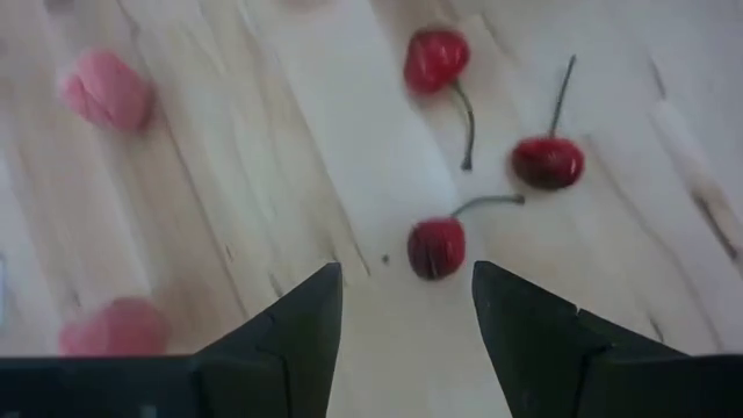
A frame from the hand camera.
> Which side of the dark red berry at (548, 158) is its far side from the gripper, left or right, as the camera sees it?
right
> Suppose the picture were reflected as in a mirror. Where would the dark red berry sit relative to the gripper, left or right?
left
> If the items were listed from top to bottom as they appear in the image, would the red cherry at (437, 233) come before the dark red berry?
no
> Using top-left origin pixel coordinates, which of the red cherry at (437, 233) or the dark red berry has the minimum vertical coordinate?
the dark red berry
